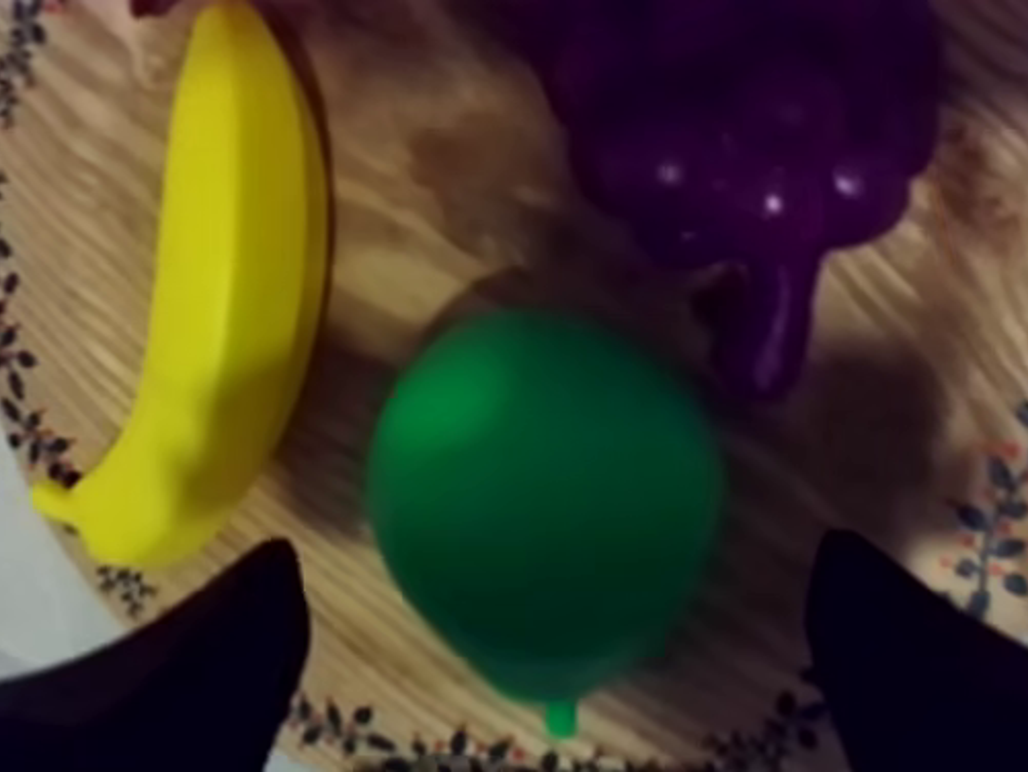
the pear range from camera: 12 cm
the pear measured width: 6 cm
